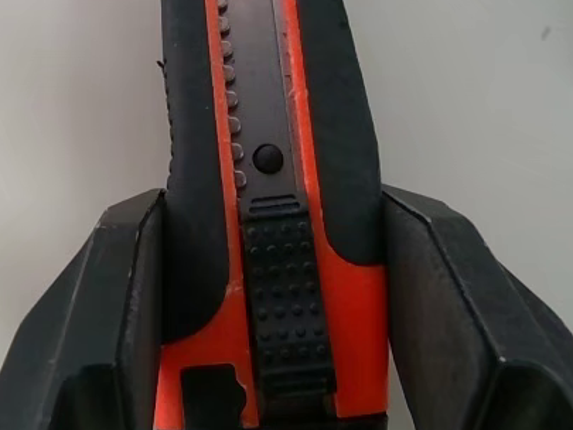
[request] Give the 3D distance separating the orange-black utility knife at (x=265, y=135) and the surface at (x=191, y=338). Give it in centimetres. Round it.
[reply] As the crow flies, the orange-black utility knife at (x=265, y=135) to the surface at (x=191, y=338) is 3 centimetres.
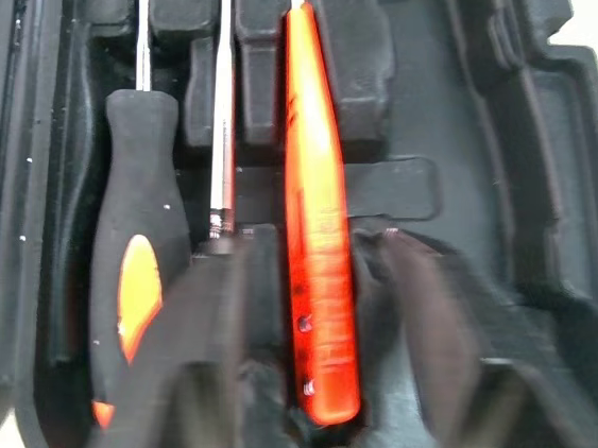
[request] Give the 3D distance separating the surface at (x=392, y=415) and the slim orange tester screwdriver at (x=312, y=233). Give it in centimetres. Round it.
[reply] As the crow flies, the surface at (x=392, y=415) to the slim orange tester screwdriver at (x=312, y=233) is 4 centimetres.
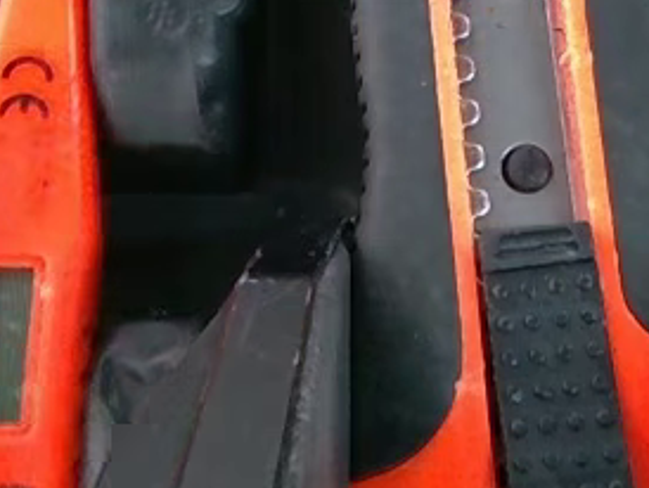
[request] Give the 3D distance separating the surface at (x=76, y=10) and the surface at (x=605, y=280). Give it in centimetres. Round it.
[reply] As the crow flies, the surface at (x=76, y=10) to the surface at (x=605, y=280) is 7 centimetres.
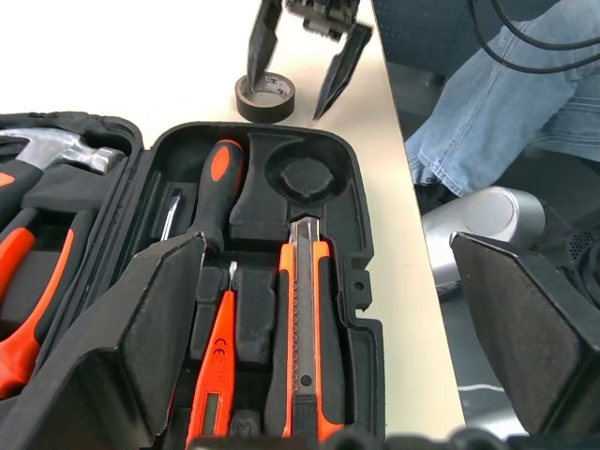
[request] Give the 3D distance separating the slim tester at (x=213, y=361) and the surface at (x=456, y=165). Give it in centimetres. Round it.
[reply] As the crow flies, the slim tester at (x=213, y=361) to the surface at (x=456, y=165) is 72 centimetres.
